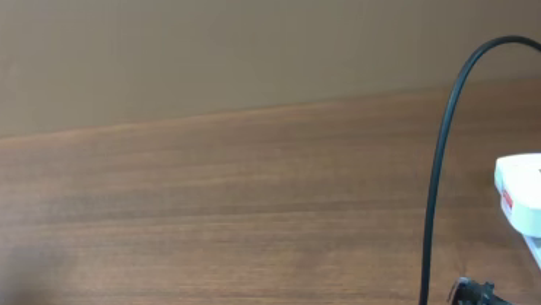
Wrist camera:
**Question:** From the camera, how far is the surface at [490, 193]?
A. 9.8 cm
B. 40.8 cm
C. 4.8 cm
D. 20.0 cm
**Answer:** B.

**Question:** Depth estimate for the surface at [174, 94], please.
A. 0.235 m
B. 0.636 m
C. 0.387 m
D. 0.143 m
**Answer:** B.

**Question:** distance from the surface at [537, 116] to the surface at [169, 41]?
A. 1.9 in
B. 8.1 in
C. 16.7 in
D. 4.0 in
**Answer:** C.

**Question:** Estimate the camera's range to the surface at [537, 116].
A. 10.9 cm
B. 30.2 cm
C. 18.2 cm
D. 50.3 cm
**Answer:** D.

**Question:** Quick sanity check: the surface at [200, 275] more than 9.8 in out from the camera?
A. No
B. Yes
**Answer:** B.

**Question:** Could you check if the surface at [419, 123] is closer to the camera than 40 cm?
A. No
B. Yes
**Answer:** A.

